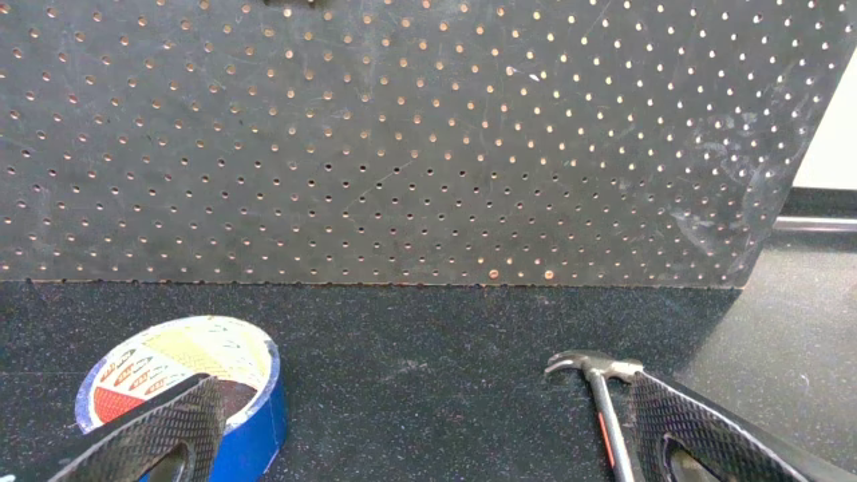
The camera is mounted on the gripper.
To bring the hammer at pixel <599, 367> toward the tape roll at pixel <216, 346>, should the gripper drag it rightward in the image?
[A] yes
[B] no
B
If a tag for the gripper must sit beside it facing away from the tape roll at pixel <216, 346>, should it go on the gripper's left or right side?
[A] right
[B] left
A
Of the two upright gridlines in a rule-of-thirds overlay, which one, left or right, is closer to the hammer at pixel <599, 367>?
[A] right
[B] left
A
